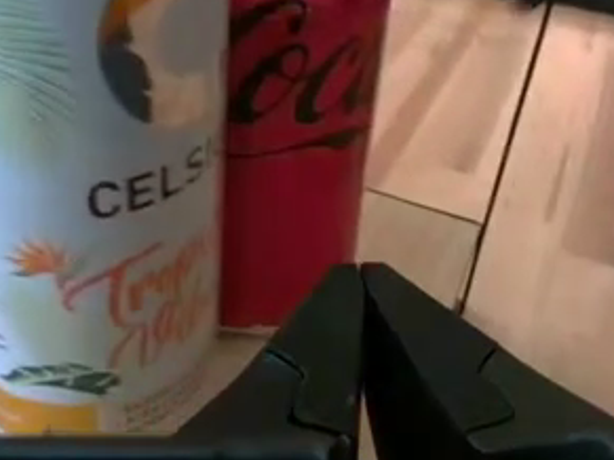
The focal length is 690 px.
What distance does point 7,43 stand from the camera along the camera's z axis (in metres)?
0.100

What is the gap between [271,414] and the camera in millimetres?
62

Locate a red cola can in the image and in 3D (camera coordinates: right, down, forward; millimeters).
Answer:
[300, 108], at (-2, -30, 168)

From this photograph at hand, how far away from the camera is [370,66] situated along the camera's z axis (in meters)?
0.173

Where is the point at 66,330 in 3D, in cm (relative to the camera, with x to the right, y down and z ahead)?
(-4.9, 2.0, 14.0)

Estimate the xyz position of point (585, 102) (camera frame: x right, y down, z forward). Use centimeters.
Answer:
(19.3, -8.9, 47.0)

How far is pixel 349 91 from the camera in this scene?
17.2 cm

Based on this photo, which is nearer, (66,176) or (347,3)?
(66,176)

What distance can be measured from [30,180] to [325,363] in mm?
69

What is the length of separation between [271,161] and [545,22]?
0.493 m

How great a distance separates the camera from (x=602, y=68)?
518mm

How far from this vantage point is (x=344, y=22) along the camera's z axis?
157 mm

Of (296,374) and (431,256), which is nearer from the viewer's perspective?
(296,374)

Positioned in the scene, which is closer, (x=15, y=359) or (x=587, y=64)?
(x=15, y=359)

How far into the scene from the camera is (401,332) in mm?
81

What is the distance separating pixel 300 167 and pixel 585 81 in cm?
39.1

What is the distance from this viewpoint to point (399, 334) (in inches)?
3.16

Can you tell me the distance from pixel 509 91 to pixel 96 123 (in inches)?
16.05
